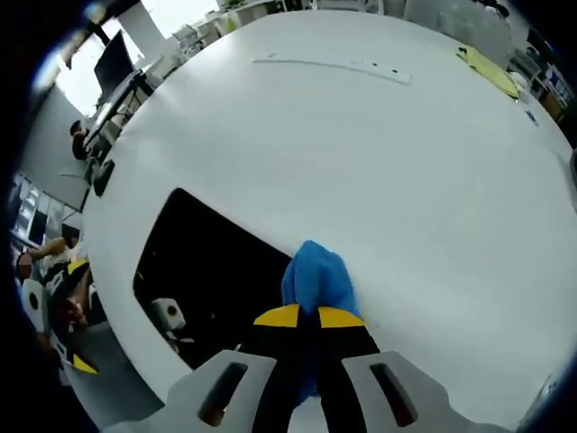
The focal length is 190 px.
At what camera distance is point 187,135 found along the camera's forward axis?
0.761 feet

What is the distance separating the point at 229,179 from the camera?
0.186 metres

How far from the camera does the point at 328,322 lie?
0.275ft

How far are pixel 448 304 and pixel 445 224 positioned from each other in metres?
0.071

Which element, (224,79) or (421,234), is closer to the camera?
(421,234)

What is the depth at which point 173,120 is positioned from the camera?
264 millimetres

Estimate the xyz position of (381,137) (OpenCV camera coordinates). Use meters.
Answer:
(0.083, -0.085, 0.169)

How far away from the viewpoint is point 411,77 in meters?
0.196

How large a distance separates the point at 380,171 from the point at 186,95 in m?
0.421

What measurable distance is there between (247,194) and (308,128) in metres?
0.096

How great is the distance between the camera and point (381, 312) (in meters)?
0.125

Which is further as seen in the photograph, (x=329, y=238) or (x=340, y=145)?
(x=340, y=145)

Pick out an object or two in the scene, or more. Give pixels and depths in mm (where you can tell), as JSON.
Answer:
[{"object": "cloth", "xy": [315, 275], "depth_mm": 120}, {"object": "mirror", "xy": [208, 262]}, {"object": "thin white strip", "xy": [334, 65], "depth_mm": 226}]

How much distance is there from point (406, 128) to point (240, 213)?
0.197m

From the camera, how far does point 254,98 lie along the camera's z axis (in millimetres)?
225

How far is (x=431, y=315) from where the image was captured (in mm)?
114

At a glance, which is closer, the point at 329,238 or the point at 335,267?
the point at 335,267

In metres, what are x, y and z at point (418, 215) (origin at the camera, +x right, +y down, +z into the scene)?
(0.101, -0.005, 0.141)
